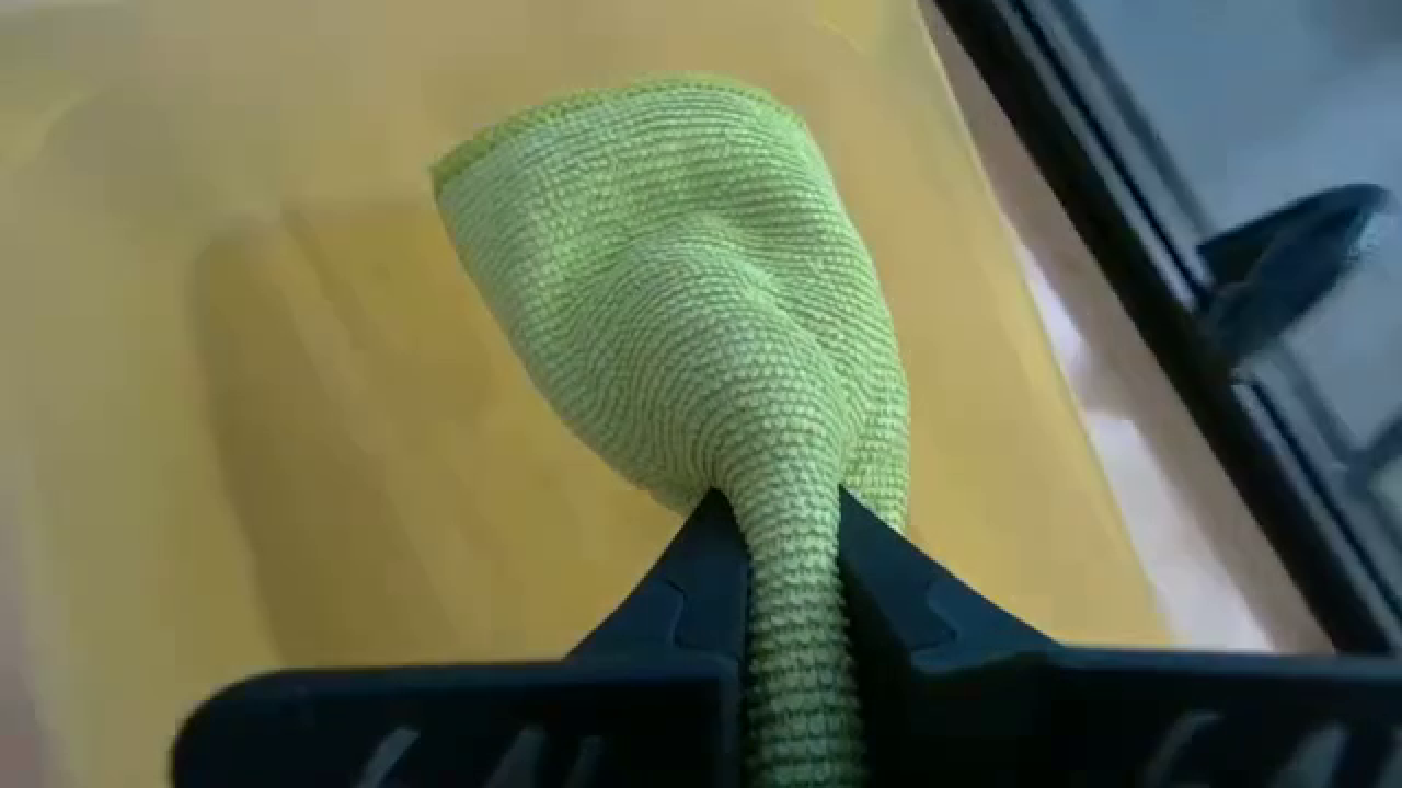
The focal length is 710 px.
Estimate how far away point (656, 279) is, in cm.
11.1
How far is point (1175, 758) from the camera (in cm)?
3.7
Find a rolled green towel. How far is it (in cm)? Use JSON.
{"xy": [702, 307], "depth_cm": 10.6}
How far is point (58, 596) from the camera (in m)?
0.146
